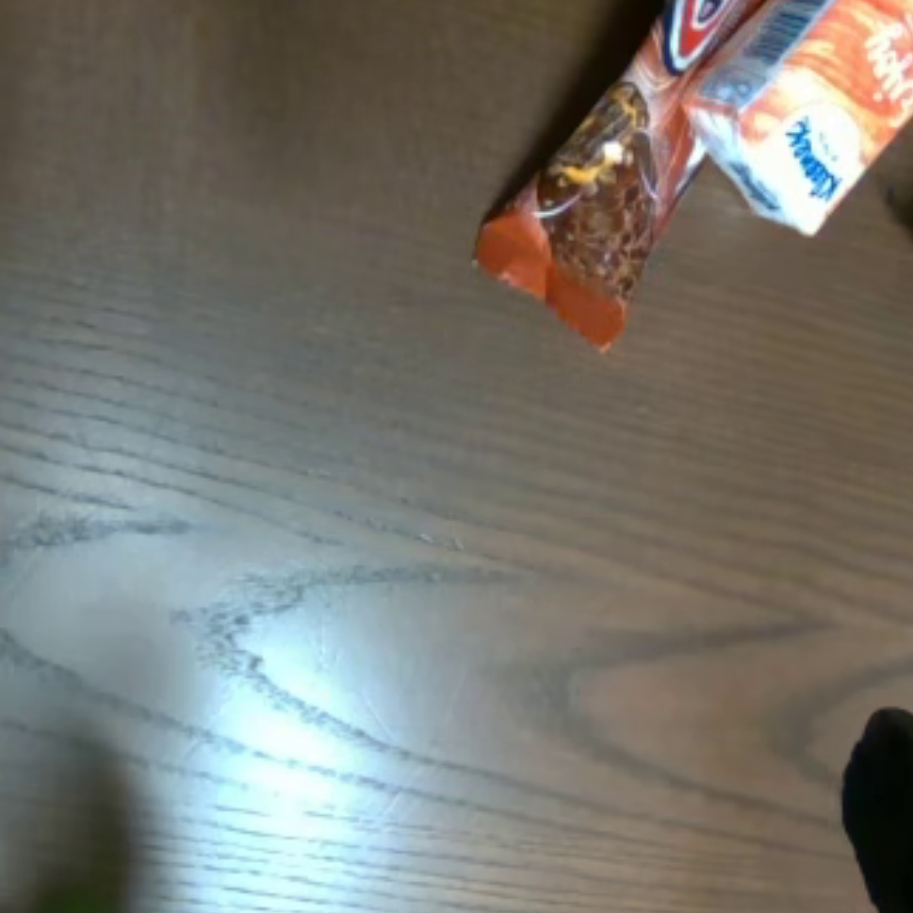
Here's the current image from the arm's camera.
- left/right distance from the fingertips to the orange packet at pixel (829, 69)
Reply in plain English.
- Approximately 0.109 m to the right.
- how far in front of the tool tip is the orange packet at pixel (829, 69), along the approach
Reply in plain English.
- It's 0.181 m.
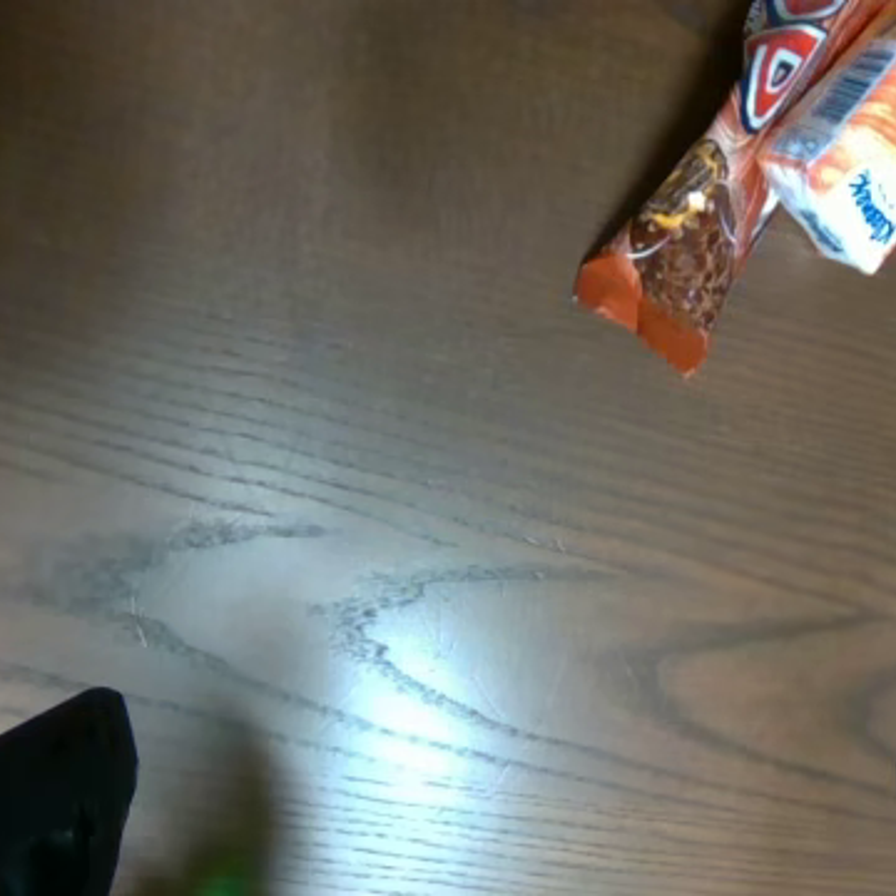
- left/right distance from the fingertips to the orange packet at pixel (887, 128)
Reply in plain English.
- Approximately 0.109 m to the right.
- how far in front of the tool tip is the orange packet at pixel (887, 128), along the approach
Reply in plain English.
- It's 0.181 m.
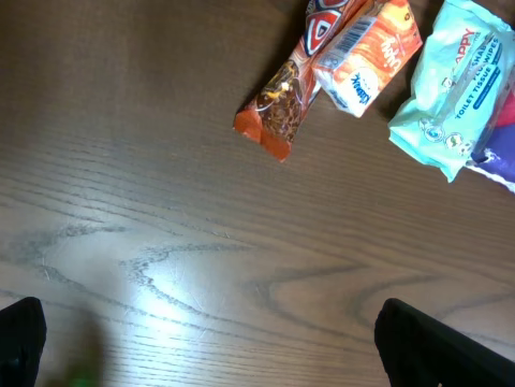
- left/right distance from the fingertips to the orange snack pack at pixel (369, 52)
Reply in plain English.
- Approximately 0.110 m to the right.
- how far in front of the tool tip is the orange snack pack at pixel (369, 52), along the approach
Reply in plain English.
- It's 0.185 m.
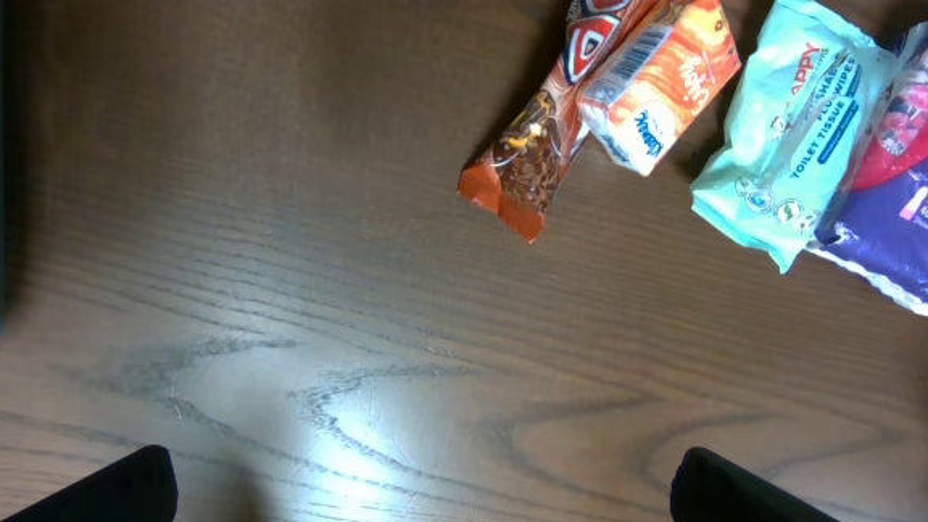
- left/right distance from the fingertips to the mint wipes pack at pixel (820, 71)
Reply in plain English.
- Approximately 0.192 m to the right.
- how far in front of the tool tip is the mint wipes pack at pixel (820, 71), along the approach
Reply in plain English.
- It's 0.200 m.
